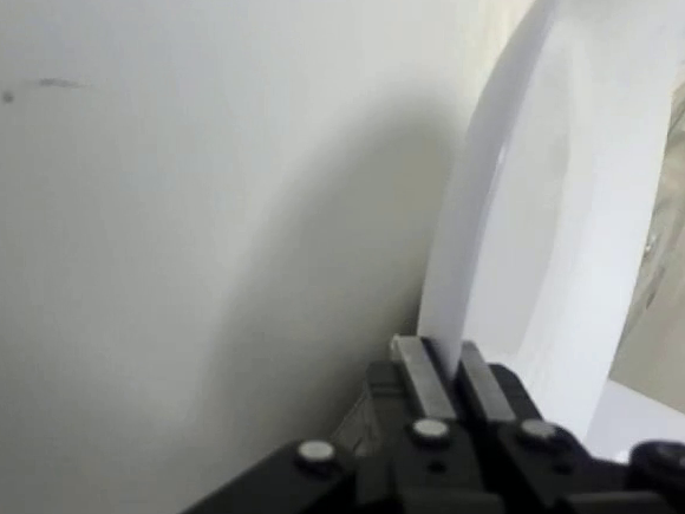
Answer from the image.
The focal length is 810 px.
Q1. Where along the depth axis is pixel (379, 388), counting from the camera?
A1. Estimated at 15.3 cm.

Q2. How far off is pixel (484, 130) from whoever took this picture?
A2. About 18.4 cm.

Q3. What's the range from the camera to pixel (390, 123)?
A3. 33.2 cm.

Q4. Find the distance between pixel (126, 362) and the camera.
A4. Approximately 25.5 cm.

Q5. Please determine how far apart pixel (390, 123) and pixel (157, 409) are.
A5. Straight line: 14.6 cm.

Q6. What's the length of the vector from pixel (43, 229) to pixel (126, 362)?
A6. ~6.2 cm

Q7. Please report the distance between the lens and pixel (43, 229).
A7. About 21.0 cm from the camera.

